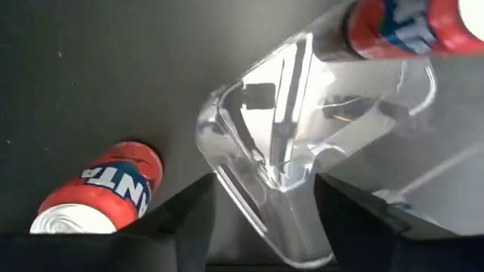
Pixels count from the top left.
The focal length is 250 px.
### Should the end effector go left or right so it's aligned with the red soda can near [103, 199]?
left

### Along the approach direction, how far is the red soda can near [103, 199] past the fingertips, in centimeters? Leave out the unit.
4.6

